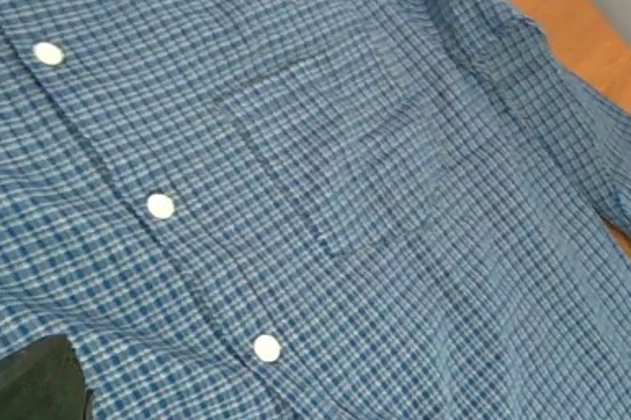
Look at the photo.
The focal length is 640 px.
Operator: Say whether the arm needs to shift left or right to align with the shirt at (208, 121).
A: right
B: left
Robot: B
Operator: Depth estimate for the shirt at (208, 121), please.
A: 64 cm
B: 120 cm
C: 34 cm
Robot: C
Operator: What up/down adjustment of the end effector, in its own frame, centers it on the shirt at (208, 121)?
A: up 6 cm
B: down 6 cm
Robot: B
